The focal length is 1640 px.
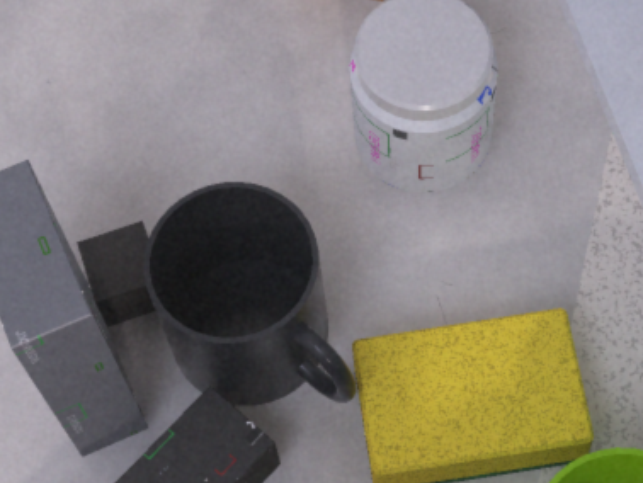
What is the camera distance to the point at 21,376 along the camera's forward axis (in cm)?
88.2

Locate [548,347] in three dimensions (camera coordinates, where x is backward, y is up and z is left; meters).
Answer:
(-0.832, -0.054, -0.115)

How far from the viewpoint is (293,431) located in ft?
2.826

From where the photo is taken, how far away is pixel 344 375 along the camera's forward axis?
79.8 centimetres

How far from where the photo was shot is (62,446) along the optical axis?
2.838ft

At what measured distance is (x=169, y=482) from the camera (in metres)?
0.812

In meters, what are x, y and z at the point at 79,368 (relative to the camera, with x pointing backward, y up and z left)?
(-0.759, -0.058, 0.112)

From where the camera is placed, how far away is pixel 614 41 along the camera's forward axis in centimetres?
92.7

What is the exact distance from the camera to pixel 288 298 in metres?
0.888

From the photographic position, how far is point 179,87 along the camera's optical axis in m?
0.949

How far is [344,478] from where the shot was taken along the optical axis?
85.0 cm
